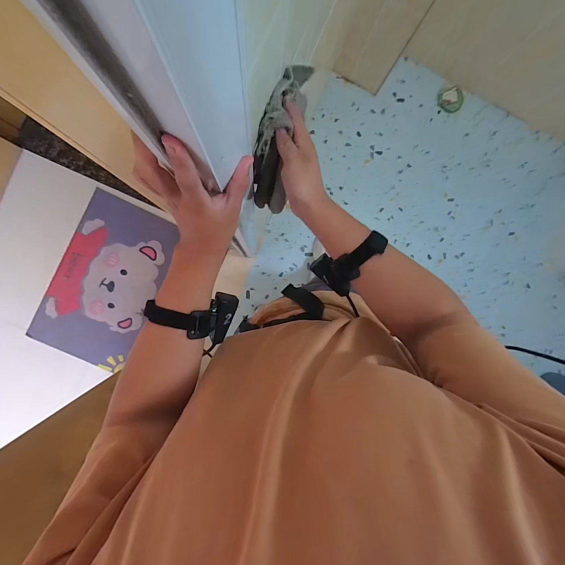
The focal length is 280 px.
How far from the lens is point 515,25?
109.0cm

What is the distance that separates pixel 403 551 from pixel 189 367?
0.872 feet

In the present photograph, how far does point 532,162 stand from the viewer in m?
1.396

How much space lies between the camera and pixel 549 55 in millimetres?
1114

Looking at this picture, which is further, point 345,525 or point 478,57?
point 478,57

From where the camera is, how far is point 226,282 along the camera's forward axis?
4.201 feet

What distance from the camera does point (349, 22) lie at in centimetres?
111.0

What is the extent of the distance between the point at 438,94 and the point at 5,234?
2155 millimetres

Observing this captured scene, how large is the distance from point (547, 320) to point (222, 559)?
186.1 cm

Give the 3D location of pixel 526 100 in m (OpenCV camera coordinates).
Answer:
(1.132, -0.846, 1.281)

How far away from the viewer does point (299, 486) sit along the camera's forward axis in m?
0.174

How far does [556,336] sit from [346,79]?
1635 mm

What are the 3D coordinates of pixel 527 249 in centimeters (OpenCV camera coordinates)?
(124.6, -16.6, 140.4)

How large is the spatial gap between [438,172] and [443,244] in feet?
1.185

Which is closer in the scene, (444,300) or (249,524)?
(249,524)

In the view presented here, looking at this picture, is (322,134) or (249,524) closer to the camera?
(249,524)

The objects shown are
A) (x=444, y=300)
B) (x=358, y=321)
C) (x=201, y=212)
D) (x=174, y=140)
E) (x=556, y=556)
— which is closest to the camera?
(x=556, y=556)

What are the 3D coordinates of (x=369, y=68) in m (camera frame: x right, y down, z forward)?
(0.394, -0.971, 1.254)

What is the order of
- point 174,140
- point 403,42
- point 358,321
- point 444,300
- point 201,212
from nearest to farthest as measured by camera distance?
1. point 174,140
2. point 201,212
3. point 444,300
4. point 358,321
5. point 403,42

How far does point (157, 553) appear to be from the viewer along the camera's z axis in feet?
0.548

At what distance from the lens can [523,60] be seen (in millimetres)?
1165

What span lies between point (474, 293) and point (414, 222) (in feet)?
1.626

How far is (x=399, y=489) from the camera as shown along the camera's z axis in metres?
0.159
